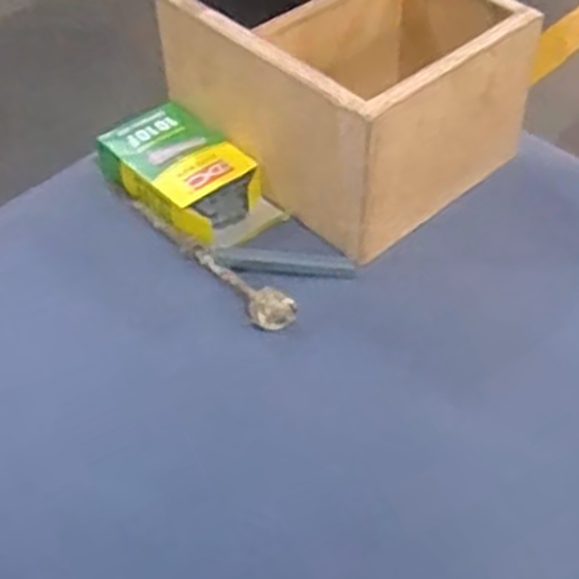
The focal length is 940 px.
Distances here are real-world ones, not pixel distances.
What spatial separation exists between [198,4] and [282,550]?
38.5 centimetres

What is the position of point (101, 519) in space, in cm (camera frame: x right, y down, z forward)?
(-10.1, 12.4, 51.9)

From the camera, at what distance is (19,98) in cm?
210.9

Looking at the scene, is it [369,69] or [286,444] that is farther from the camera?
[369,69]

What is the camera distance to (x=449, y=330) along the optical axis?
2.058 ft

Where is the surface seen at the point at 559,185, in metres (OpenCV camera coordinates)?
(0.211, -0.082, 0.718)

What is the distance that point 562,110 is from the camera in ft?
7.138

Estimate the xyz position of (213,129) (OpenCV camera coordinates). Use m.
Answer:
(-0.060, -0.127, 0.737)

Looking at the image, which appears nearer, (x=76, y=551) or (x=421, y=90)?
(x=76, y=551)

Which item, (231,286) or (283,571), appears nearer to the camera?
(283,571)

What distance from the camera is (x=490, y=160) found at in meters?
0.730

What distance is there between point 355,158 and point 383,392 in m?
0.152

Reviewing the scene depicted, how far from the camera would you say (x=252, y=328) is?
24.88 inches

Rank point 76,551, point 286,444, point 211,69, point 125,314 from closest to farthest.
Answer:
point 76,551
point 286,444
point 125,314
point 211,69

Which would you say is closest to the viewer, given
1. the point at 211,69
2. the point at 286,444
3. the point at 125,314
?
the point at 286,444

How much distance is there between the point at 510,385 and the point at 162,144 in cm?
32.0

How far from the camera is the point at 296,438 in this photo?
0.567m

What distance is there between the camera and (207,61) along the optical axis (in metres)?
0.688

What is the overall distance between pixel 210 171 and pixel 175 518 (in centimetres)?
27.1

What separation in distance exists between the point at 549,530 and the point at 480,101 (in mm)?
311

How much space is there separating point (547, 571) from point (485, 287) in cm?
20.9

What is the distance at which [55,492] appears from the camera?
1.735ft

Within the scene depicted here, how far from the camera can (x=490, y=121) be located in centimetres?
70.5
